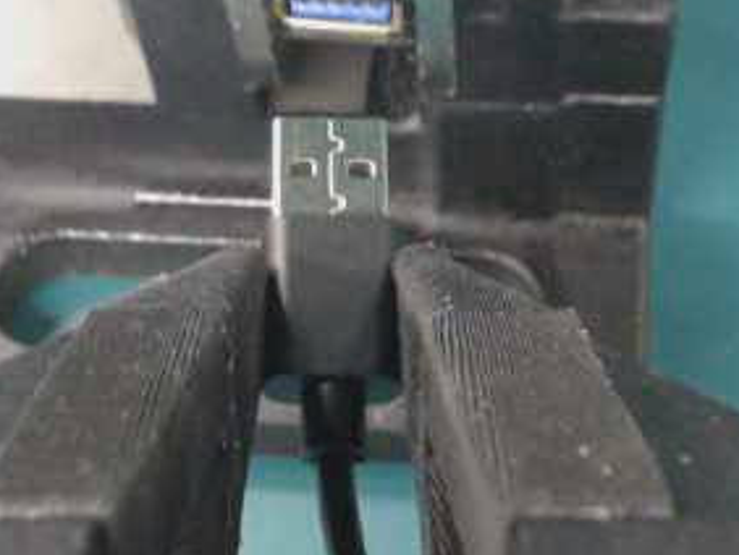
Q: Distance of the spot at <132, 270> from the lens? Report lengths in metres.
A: Roughly 0.240 m from the viewpoint.
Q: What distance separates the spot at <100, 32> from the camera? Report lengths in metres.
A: Roughly 0.233 m.
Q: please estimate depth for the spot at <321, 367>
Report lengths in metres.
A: It's 0.165 m away.
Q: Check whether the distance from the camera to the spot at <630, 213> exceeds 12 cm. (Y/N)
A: Y
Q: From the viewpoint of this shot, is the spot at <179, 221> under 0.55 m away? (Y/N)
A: Y
